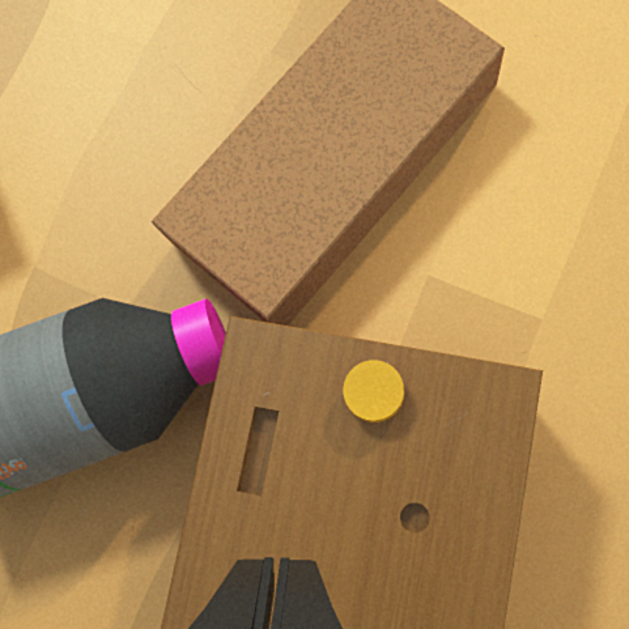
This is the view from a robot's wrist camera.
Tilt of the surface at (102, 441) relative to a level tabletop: 63°
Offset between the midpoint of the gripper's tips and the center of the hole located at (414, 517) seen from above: 2.0 cm
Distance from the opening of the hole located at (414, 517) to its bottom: 0.4 cm
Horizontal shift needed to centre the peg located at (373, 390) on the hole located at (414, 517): 4.2 cm
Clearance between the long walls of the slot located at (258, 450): 0.8 cm
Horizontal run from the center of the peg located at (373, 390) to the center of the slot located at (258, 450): 4.3 cm
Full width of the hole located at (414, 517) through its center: 0.9 cm
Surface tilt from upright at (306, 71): 90°
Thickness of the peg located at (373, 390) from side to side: 1.9 cm
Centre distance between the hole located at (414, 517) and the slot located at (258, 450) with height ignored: 5.5 cm
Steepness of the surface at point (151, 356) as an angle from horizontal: 35°
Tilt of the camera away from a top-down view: 15°
